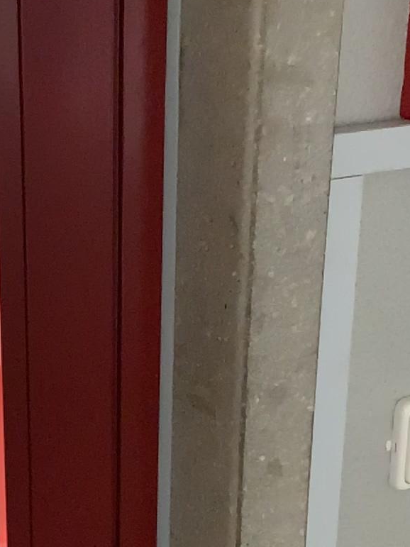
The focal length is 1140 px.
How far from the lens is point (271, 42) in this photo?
80 centimetres

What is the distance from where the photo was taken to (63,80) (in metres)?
0.76

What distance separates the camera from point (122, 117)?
80 centimetres

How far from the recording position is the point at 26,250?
2.60 feet

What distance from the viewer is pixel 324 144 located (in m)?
0.84

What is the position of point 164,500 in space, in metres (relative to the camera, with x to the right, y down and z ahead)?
(-0.03, 0.18, 0.91)

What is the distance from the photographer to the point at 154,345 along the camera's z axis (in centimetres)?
87

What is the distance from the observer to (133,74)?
80cm

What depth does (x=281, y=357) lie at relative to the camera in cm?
89

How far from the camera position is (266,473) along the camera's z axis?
90cm
